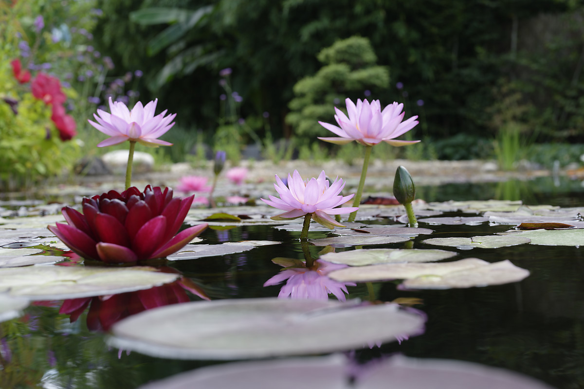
The distance from the camera to the spot at pixel x=118, y=291 is 64.2 centimeters.
In camera coordinates, the dark red water lily at pixel x=127, y=225 has a depth of 74.5 centimeters.
The small pink blossom at pixel x=370, y=123 lies at roughly 89.7 centimeters from the camera.
Of the spot at pixel x=114, y=262 and the spot at pixel x=365, y=133, the camera is closer to the spot at pixel x=114, y=262.
